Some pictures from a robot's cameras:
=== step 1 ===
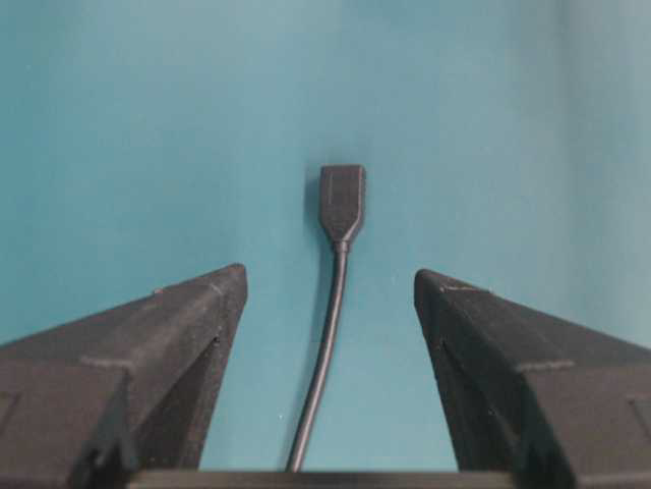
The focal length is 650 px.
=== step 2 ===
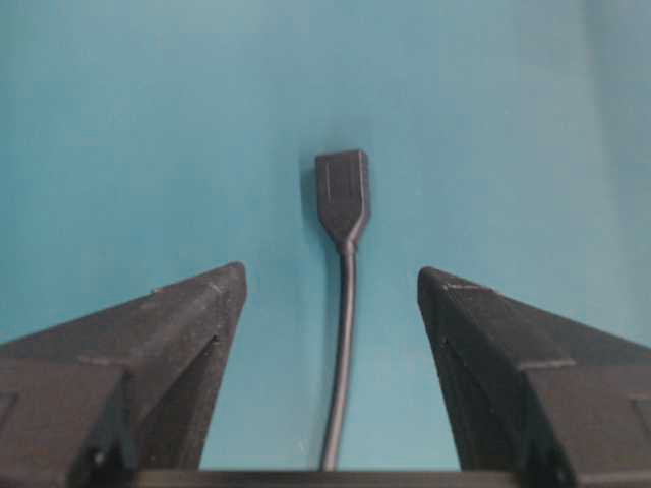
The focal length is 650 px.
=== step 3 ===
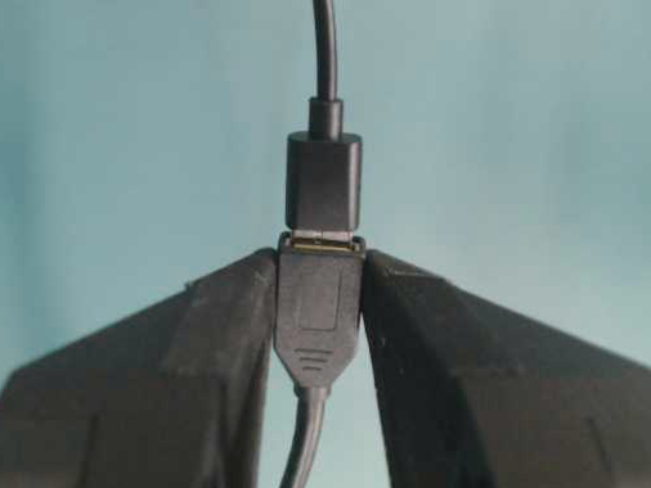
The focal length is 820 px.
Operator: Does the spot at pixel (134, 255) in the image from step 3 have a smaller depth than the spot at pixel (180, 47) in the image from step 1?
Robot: Yes
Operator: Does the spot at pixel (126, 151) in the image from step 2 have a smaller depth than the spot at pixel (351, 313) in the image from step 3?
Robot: No
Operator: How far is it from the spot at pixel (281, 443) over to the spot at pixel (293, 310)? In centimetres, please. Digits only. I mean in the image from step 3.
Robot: 14.5
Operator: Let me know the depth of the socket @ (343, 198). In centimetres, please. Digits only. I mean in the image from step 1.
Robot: 27.5
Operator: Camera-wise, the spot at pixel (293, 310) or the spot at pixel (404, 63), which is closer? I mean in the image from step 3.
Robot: spot at pixel (293, 310)
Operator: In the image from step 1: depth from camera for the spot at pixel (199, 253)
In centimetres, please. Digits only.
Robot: 29.2
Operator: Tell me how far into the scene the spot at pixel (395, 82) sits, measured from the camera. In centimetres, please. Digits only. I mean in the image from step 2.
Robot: 25.6
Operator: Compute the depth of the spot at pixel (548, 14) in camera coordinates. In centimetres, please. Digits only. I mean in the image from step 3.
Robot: 31.4
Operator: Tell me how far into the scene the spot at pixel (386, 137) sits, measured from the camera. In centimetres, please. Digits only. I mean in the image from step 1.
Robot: 29.4
